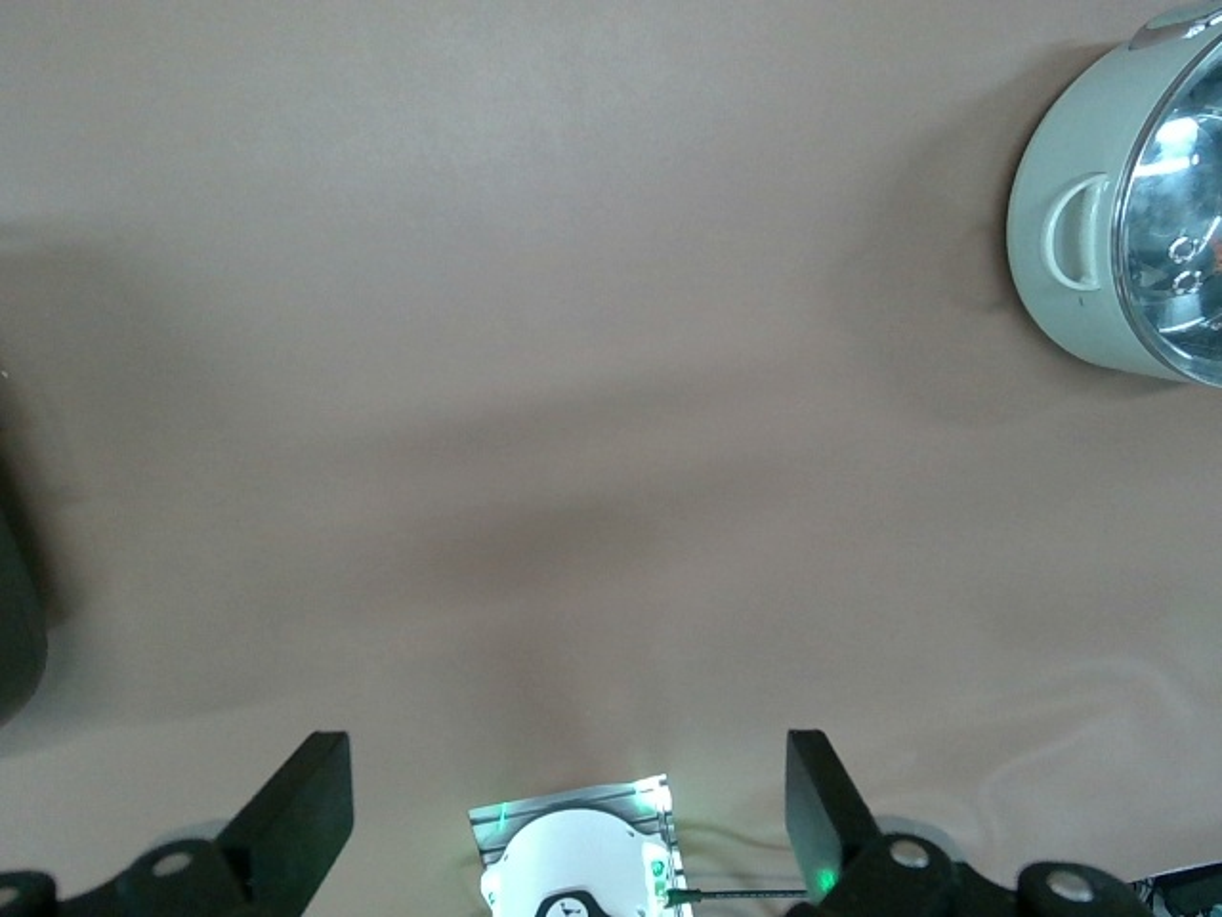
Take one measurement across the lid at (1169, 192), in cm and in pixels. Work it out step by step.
True span ≈ 16.8 cm
Endpoints: (1169, 94), (1169, 365)
Apparent span = 365 − 94 = 271 px
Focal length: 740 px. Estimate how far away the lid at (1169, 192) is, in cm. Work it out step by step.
Depth = focal length × true span / apparent span = 740 × 16.8 / 271 = 45.9 cm
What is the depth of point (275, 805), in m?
0.121
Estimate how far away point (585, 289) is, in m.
0.561
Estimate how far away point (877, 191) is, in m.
0.559
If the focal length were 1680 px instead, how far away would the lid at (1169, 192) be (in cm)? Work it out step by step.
Depth = focal length × true span / apparent span = 1680 × 16.8 / 271 = 104.1 cm
